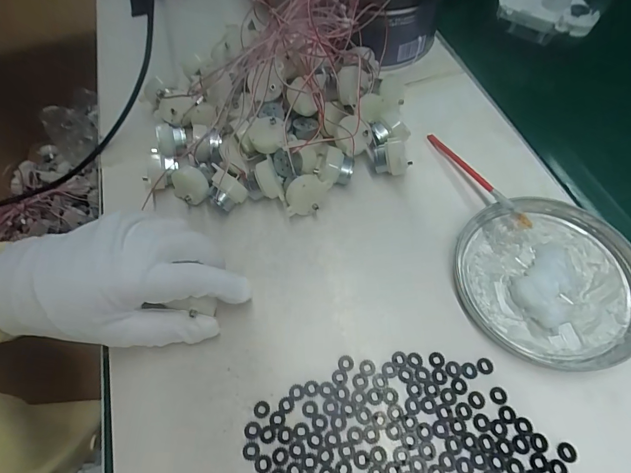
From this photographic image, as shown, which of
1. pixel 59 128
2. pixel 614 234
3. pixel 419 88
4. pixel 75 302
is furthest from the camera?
pixel 59 128

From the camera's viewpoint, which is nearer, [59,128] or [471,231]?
[471,231]

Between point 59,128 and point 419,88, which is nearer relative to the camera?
point 419,88

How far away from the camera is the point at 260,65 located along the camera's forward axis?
12.14 inches

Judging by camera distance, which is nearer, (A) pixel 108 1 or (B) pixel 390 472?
(B) pixel 390 472

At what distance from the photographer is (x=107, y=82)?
21.21 inches

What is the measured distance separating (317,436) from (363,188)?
0.657ft

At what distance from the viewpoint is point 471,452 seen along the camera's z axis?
0.224 meters

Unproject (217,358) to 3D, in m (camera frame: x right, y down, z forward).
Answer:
(-0.069, 0.086, 0.255)

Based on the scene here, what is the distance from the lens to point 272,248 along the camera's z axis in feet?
0.966

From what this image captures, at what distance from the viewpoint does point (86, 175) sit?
1.930ft

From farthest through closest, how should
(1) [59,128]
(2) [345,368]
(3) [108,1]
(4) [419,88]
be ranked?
1. (1) [59,128]
2. (3) [108,1]
3. (4) [419,88]
4. (2) [345,368]

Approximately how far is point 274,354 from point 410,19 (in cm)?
33.7

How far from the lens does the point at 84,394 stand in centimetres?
34.9

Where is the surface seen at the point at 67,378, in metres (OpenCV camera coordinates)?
(-0.234, 0.134, 0.339)

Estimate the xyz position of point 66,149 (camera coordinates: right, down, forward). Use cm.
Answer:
(-38.4, -13.4, 55.5)

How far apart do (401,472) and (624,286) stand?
210mm

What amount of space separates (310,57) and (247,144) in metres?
0.095

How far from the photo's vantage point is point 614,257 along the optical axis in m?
0.280

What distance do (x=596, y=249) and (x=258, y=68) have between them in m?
0.313

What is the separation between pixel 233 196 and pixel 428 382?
203 millimetres

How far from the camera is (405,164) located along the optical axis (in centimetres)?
31.4

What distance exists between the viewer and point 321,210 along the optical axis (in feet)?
1.017
